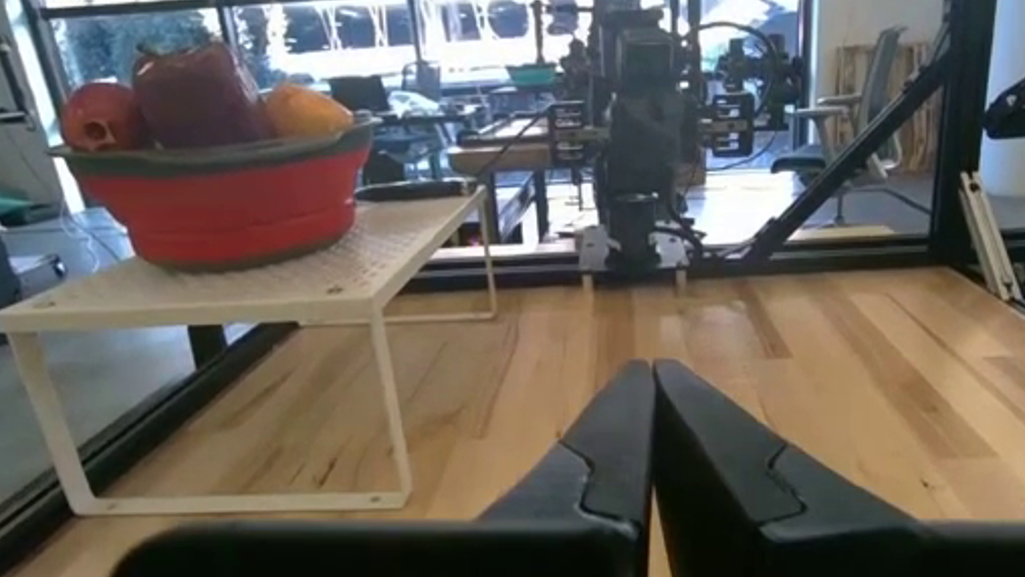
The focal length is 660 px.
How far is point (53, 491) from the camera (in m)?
0.404
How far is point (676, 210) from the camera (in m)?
0.741
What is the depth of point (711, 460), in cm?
7.0
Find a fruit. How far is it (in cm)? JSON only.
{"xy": [103, 126], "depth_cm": 37.4}
